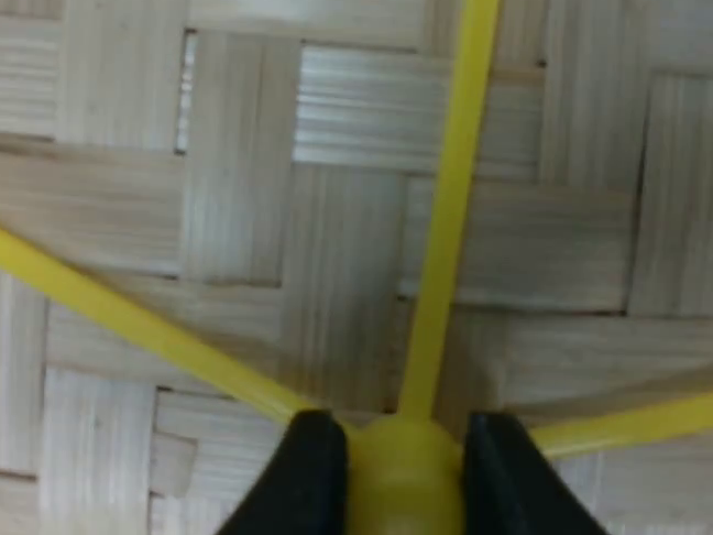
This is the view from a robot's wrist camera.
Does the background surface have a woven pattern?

Yes, it is woven.

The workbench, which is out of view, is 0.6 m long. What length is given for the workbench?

0.6 m

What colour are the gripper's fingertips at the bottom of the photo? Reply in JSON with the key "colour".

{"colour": "black"}

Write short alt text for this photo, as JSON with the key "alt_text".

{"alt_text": "Thin yellow strips spreading out from between dark gripper fingers, over a pale woven surface"}

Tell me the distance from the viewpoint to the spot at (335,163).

approximately 12.6 cm

